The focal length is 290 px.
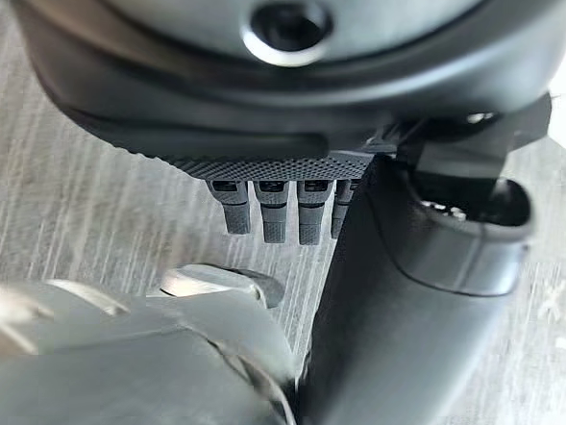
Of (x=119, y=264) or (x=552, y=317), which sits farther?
(x=552, y=317)

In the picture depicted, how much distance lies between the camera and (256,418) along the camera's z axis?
100 mm

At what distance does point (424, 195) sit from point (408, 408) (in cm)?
6.1

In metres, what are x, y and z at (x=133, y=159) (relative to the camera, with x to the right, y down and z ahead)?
(-0.245, -0.087, 0.495)

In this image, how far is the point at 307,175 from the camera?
9.6 centimetres

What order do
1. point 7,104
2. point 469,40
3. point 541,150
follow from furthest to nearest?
point 541,150
point 7,104
point 469,40

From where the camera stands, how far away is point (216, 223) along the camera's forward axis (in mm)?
534

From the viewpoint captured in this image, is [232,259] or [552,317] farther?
[552,317]

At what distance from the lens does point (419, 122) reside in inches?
2.19

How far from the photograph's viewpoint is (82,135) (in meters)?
0.477

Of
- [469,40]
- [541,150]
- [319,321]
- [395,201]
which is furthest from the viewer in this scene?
[541,150]

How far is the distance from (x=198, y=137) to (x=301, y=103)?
0.071 ft

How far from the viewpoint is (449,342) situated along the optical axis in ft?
0.214

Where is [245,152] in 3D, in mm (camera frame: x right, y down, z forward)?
(-8, -13, 64)

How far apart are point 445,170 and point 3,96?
23.82 inches

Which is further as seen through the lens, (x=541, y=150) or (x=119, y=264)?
(x=541, y=150)

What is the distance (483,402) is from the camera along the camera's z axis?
2.702 ft

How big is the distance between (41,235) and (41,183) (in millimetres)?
78

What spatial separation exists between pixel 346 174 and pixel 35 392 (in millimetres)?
110

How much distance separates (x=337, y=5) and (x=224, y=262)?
52.2cm

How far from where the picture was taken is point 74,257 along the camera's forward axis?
1.529 feet

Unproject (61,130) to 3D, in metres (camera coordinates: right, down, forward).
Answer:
(-0.339, -0.125, 0.469)

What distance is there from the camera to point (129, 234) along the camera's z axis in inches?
19.32
